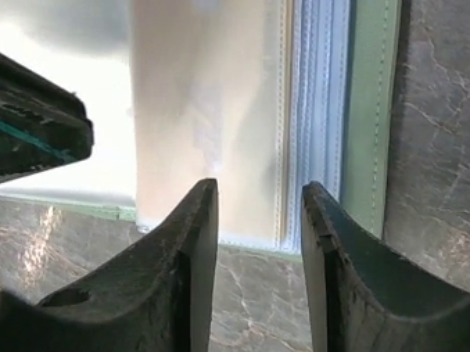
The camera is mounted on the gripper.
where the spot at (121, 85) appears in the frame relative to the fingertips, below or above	above
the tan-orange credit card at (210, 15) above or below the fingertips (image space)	above
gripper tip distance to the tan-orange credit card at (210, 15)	5.6 centimeters
